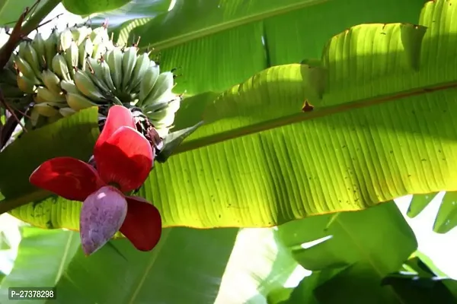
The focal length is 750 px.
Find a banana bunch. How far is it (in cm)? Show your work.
Pixel: (91, 77)
Opposite edges: (12, 59), (180, 96)
Span in the image = sqrt((180 - 12)^2 + (96 - 59)^2) = 172 px
Actual span ≈ 43.2 cm
Distance = focal length * actual span / span in the image = 750 * 43.2 / 172 = 188.4 cm
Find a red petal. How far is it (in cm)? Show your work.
Pixel: (67, 178)
Opposite edges: (32, 172), (102, 183)
Span in the image = sqrt((102 - 32)^2 + (183 - 172)^2) = 71 px
Actual span ≈ 13.9 cm
Distance = focal length * actual span / span in the image = 750 * 13.9 / 71 = 146.8 cm
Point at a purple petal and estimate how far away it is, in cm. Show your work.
Pixel: (101, 217)
Opposite edges: (84, 253), (114, 188)
Span in the image = sqrt((114 - 84)^2 + (253 - 188)^2) = 72 px
Actual span ≈ 13.4 cm
Distance = focal length * actual span / span in the image = 750 * 13.4 / 72 = 139.6 cm
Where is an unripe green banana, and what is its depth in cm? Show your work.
Pixel: (128, 66)
Opposite edges: (124, 91), (132, 46)
Span in the image = sqrt((132 - 124)^2 + (91 - 46)^2) = 46 px
Actual span ≈ 11.4 cm
Distance = focal length * actual span / span in the image = 750 * 11.4 / 46 = 185.9 cm
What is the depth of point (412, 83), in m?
1.884
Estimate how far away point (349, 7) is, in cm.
238.2
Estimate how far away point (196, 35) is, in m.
2.503
